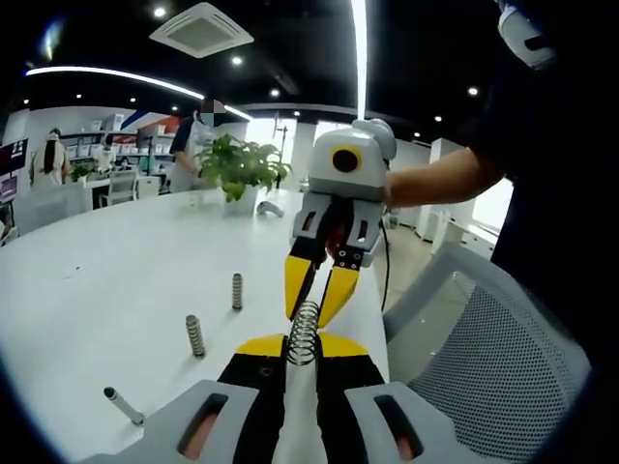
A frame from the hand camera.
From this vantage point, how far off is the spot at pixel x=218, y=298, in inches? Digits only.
11.5
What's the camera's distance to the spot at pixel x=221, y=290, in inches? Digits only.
12.3
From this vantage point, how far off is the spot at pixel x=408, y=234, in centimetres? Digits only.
477.3
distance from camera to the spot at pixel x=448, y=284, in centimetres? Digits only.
24.3
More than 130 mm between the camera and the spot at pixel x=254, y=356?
No.
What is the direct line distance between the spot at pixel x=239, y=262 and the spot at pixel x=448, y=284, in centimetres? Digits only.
39.2
